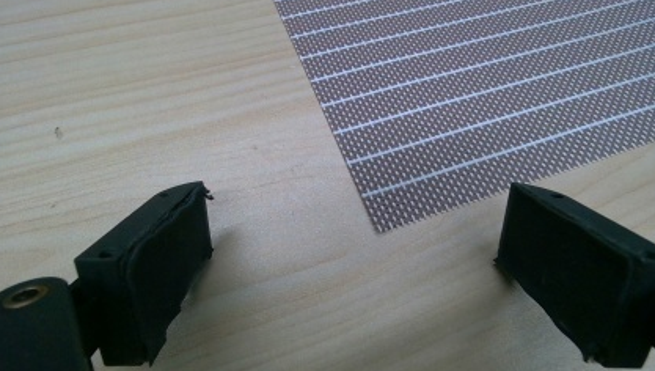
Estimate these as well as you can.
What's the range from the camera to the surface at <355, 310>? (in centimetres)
9.2 centimetres
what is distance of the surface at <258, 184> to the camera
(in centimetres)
10.9 centimetres
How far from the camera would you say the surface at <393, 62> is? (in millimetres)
134 millimetres
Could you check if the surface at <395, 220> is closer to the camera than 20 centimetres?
Yep
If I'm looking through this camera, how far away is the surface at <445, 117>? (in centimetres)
12.2 centimetres
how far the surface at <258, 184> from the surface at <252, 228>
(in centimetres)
1.5 centimetres
